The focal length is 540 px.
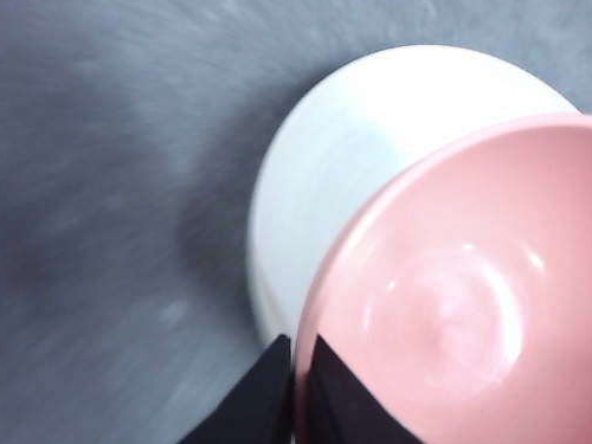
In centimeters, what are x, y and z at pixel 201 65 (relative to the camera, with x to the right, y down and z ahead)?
(-4.4, -7.3, 25.1)

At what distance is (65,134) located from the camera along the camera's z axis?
0.226 meters

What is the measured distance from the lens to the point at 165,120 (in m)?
0.239

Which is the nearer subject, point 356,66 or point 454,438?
point 454,438

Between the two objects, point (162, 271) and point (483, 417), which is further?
point (162, 271)

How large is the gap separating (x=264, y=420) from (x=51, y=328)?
14.8 cm

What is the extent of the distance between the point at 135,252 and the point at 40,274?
0.035m

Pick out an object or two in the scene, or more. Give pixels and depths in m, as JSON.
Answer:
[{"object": "red bowl", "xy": [493, 315], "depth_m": 0.169}, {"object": "white plate", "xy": [375, 162], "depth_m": 0.259}]

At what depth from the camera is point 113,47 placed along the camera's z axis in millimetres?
242

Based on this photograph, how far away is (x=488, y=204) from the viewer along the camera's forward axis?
0.156 meters

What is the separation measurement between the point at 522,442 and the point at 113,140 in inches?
7.48

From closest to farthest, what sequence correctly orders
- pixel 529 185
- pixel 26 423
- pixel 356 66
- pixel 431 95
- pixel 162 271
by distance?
pixel 529 185 → pixel 26 423 → pixel 162 271 → pixel 356 66 → pixel 431 95

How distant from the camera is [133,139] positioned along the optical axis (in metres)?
0.233

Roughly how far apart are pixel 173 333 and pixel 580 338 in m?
0.146

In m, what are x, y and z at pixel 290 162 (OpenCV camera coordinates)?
(-0.002, -0.026, 0.231)

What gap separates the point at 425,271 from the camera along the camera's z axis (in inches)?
6.51

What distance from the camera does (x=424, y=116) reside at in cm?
26.9

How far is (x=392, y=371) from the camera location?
160 mm
